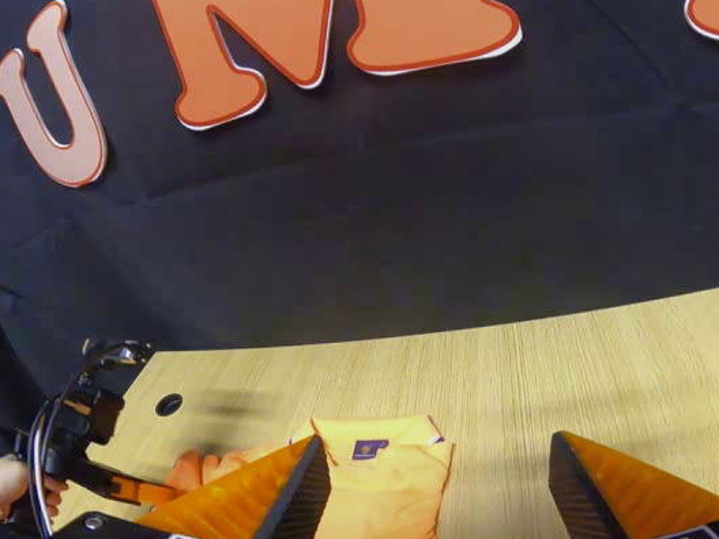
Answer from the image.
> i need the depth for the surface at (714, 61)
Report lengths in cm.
Approximately 25.7 centimetres
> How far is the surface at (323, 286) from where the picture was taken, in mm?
Approximately 572 millimetres
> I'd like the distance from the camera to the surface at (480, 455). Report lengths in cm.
Approximately 39.4 centimetres
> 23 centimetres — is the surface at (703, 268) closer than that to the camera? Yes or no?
No
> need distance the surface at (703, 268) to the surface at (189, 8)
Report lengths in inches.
Approximately 26.8 inches
